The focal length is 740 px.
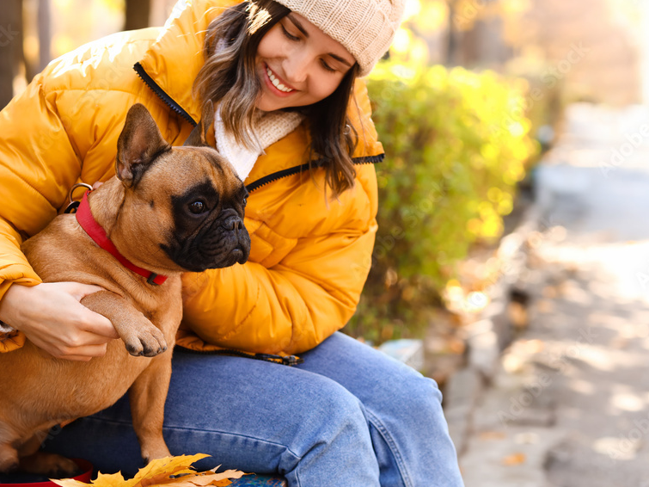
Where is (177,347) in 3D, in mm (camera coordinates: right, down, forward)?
(-500, 353, 2499)

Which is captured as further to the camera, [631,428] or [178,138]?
[631,428]

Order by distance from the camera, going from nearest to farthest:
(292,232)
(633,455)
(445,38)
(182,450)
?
(182,450) < (292,232) < (633,455) < (445,38)

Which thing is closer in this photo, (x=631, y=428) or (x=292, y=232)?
(x=292, y=232)

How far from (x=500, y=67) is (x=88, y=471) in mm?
17164

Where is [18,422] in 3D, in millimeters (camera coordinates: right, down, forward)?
(-865, 507, 2060)

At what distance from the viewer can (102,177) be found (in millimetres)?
2317

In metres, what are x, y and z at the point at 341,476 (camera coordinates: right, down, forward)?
(0.05, 0.66, 2.10)

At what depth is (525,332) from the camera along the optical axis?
22.2 ft

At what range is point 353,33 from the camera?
7.64 ft

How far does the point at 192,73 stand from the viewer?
7.69 feet

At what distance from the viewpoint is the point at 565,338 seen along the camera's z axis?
6546mm

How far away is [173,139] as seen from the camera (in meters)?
2.42

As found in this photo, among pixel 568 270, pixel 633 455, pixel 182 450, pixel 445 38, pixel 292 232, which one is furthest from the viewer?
pixel 445 38

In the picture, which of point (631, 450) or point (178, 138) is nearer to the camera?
point (178, 138)

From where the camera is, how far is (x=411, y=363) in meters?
3.69

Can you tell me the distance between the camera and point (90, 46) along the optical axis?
7.94ft

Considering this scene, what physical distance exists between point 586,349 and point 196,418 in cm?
481

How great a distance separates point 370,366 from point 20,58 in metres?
8.59

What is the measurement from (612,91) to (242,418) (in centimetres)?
5467

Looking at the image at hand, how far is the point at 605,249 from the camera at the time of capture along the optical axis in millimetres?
10279

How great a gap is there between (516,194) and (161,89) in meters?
10.1

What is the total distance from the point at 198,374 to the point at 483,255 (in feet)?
24.4
